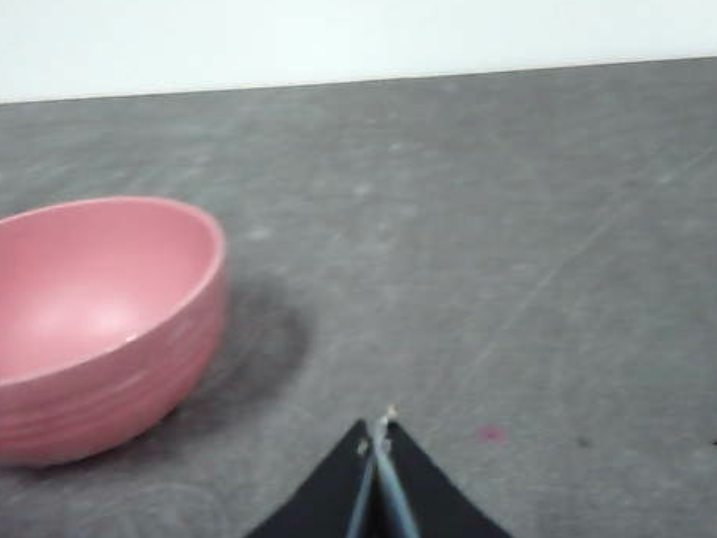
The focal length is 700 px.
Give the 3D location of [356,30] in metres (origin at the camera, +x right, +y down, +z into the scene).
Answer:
(-0.002, -0.244, 0.734)

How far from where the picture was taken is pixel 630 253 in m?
0.400

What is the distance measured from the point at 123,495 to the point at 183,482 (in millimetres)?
24

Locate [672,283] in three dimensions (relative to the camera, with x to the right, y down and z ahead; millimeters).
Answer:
(166, 7, 369)

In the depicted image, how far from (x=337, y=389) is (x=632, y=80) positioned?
485 mm

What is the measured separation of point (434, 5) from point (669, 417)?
538 mm

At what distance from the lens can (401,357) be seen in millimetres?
342

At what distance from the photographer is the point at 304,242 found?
0.454m

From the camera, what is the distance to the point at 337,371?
338 millimetres

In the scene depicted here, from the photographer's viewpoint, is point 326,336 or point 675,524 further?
point 326,336

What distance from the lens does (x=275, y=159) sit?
586mm

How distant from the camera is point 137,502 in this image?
0.280m

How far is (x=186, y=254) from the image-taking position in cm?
34.3

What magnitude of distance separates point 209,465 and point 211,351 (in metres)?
0.048

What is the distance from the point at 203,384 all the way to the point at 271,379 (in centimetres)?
3.4

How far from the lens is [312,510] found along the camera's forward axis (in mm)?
92

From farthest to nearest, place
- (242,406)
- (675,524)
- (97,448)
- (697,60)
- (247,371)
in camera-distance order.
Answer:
(697,60) > (247,371) > (242,406) > (97,448) > (675,524)

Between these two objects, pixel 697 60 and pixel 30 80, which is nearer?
pixel 697 60

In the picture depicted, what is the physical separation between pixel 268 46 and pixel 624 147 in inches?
15.55

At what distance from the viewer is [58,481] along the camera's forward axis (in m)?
0.296

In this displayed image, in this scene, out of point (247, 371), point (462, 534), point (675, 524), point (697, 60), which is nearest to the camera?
point (462, 534)

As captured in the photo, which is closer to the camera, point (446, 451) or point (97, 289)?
point (446, 451)

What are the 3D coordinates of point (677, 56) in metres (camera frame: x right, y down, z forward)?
(0.319, -0.212, 0.711)
